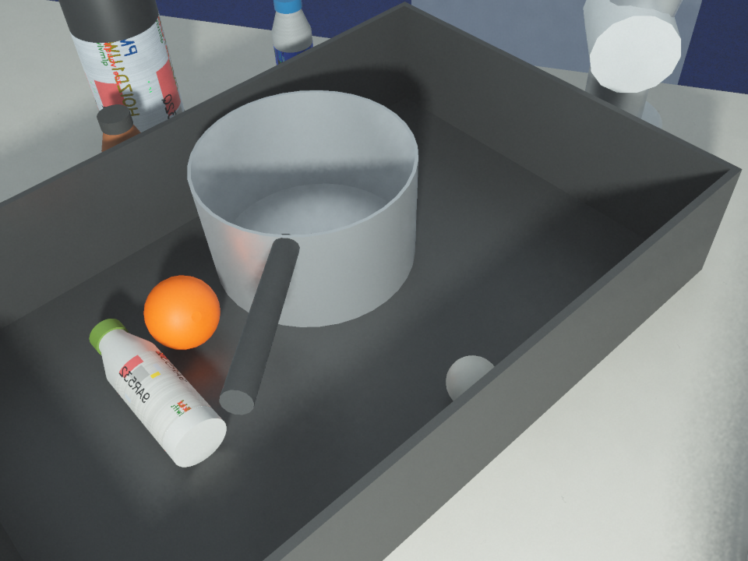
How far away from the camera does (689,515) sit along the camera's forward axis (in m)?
0.557

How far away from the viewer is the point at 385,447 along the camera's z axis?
60.1 cm

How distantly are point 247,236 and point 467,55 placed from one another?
0.336 meters

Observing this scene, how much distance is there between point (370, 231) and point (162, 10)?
255.7 centimetres

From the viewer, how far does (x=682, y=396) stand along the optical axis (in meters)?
0.625

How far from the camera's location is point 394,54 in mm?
862

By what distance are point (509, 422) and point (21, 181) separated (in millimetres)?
600

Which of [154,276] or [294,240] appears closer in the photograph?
[294,240]

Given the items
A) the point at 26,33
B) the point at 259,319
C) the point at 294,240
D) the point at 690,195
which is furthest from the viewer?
the point at 26,33

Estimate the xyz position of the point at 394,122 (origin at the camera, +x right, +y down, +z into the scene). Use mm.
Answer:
(19, -145, 704)

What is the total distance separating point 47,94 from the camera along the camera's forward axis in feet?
3.138

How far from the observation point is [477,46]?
0.777m

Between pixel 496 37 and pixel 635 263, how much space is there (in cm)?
189.0

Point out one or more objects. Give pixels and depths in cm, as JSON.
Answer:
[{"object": "pot", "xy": [304, 191], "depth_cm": 80.3}]

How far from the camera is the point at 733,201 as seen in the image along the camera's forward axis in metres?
0.777

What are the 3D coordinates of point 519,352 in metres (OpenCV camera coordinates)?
(0.097, 0.048, 0.513)

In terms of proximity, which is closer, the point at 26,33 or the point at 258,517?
the point at 258,517

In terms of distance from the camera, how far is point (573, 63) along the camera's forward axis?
229.4cm
